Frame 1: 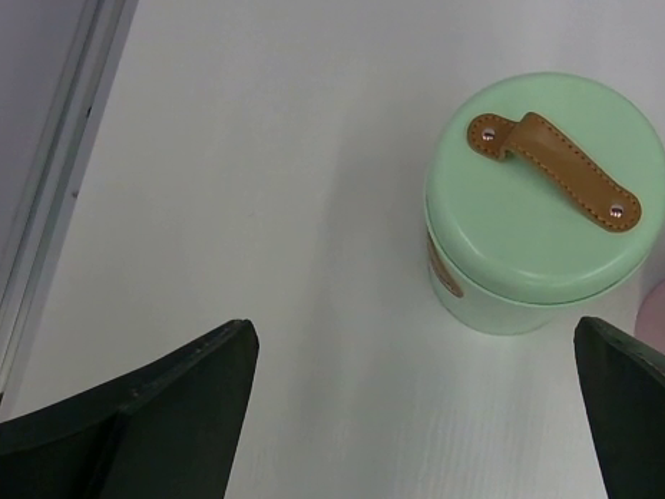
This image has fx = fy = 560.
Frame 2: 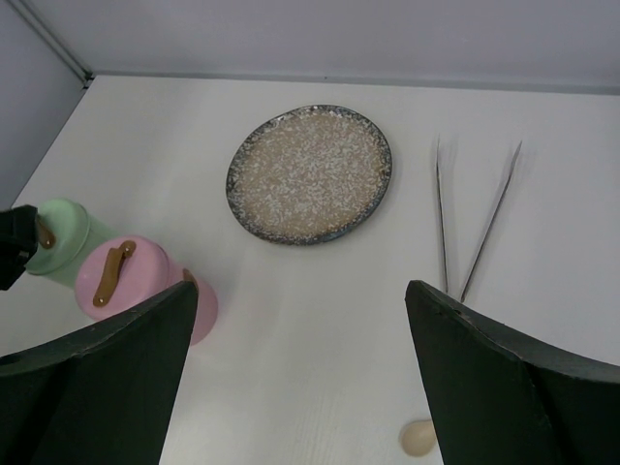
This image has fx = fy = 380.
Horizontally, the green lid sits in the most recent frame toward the left.
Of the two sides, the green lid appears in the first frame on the right.
